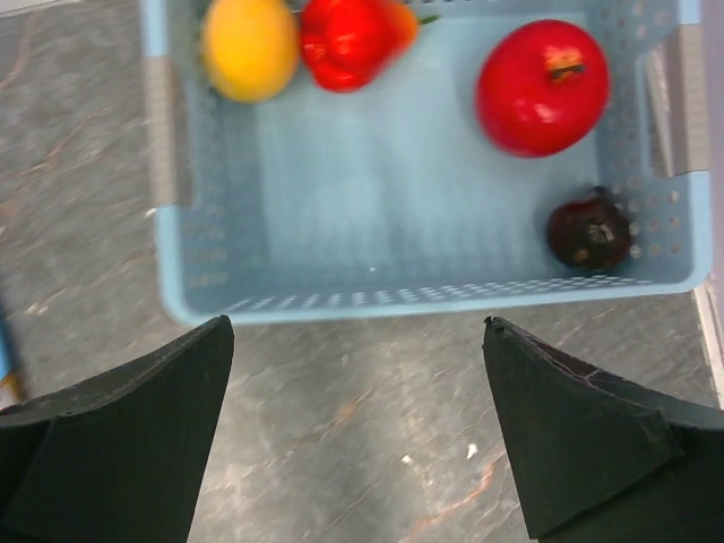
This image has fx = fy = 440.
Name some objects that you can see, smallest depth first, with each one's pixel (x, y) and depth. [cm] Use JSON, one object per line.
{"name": "yellow lemon", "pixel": [250, 48], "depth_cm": 25.7}
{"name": "red bell pepper", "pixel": [346, 44], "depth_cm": 25.7}
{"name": "blue plastic basket", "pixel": [308, 203], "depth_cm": 31.6}

